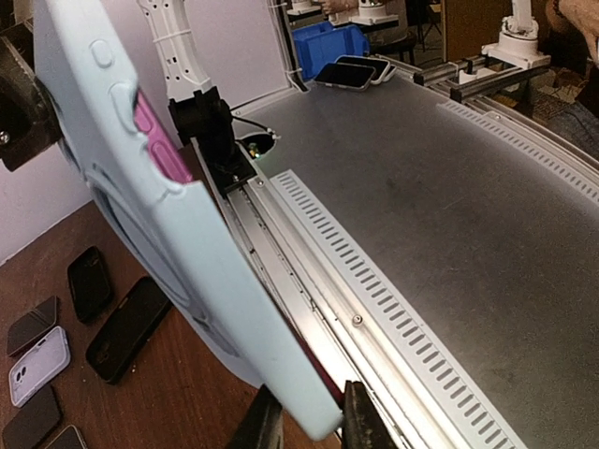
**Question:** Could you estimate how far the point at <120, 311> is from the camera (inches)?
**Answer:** 14.7 inches.

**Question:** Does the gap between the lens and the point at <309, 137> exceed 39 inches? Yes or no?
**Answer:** no

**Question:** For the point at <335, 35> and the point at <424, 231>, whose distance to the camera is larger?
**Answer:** The point at <335, 35>, I'd say.

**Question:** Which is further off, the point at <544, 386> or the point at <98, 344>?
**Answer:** That's the point at <98, 344>.

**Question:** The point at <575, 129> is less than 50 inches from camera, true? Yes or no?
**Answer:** yes

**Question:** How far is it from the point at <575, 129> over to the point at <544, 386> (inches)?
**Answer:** roughly 26.5 inches

